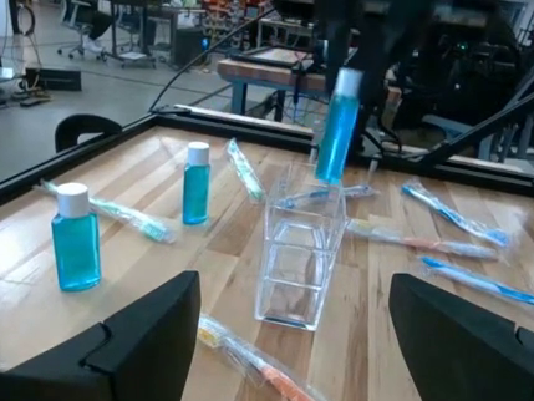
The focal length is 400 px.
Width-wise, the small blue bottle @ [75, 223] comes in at 33 mm.
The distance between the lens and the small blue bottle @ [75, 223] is 315 mm.
